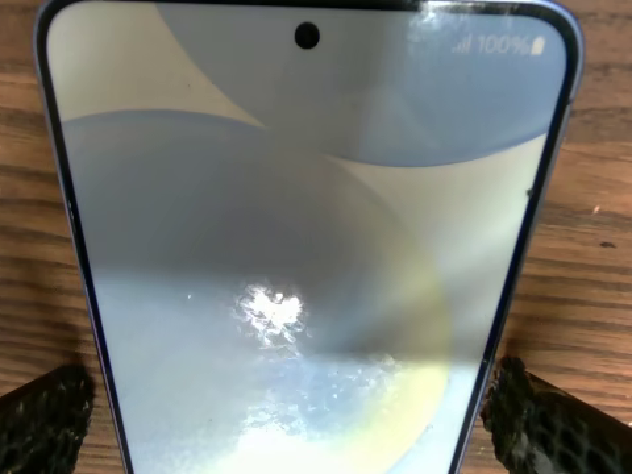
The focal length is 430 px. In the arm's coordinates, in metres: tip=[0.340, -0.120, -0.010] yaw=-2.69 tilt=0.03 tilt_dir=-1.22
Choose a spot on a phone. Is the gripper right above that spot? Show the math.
Phone: at (296, 198)
Spot straight below the gripper: (292, 389)
Error right in the image ≈ 0.000 m
Error up in the image ≈ 0.046 m
Image right, in the arm's axes = (cos(yaw), sin(yaw)) = (cos(-2.69), sin(-2.69)) = (-0.900, -0.436)
Image up, in the arm's axes = (-sin(yaw), cos(yaw)) = (0.436, -0.900)
Move = error right · image right + error up · image up = 0.000 · (-0.900, -0.436) + 0.046 · (0.436, -0.900) = (0.020, -0.041) m
New position = tip + move = (0.340, -0.120) + (0.020, -0.041) = (0.360, -0.161) m
Distance to move = √(0.020² + (-0.041)²) = 0.046 m
Lined up (within 0.02 m)? 0.046 ≥ 0.02, so no
